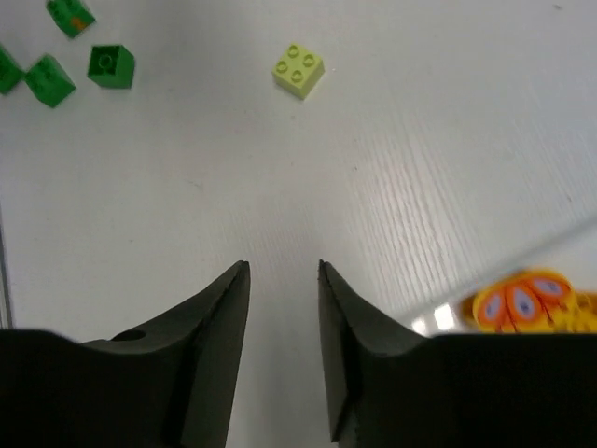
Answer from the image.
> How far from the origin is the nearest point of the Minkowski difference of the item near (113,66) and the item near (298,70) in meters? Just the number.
0.141
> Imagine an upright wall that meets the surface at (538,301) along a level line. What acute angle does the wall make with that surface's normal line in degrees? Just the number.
1
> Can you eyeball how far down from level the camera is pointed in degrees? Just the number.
76
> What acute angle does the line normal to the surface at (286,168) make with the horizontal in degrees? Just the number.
90
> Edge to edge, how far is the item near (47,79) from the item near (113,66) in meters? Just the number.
0.028
